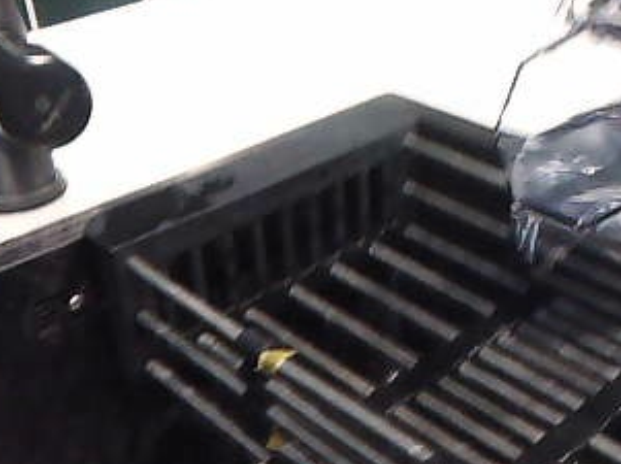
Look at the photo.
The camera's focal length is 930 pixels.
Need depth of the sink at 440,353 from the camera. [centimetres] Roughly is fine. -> 48 centimetres
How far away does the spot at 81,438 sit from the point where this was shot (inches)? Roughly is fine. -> 20 inches
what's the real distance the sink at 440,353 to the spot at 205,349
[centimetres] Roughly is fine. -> 12 centimetres
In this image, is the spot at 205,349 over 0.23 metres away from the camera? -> yes
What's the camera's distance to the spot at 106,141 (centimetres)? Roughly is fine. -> 58 centimetres
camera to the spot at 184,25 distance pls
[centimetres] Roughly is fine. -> 63 centimetres
